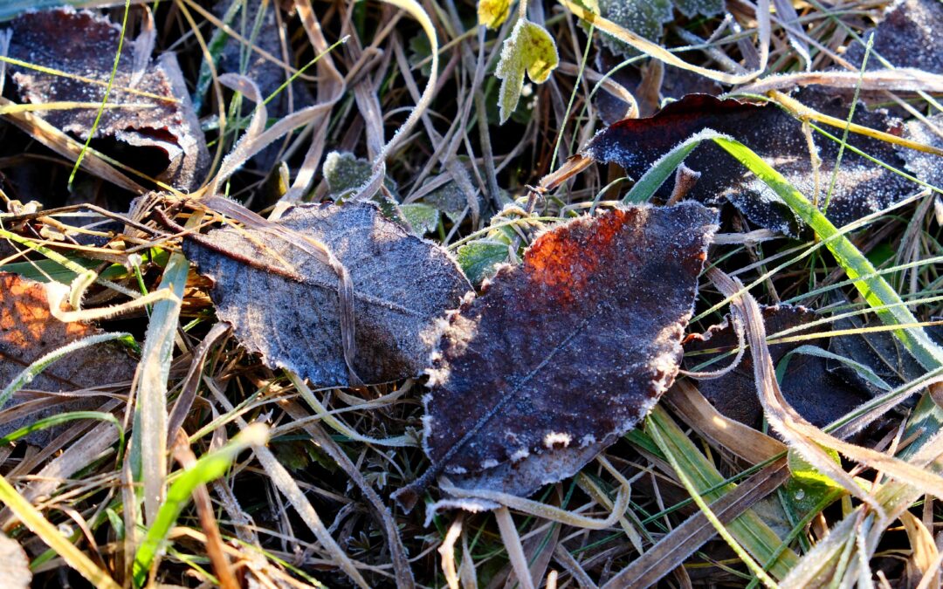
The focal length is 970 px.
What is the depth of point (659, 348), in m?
0.18
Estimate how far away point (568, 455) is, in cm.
17.8
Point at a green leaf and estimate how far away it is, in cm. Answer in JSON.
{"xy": [522, 60], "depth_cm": 21.1}
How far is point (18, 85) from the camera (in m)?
0.22
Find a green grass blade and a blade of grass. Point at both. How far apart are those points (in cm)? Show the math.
Green grass blade: at (714, 479), depth ≈ 18.3 cm
Blade of grass: at (157, 387), depth ≈ 17.7 cm
Offset across the image ≈ 10.4 cm
Depth offset = 18.3 - 17.7 = 0.6 cm
Distance = sqrt(offset across the image^2 + depth offset^2) = sqrt(10.4^2 + 0.6^2) = 10.4 cm
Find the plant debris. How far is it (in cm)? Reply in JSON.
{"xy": [774, 148], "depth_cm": 21.2}
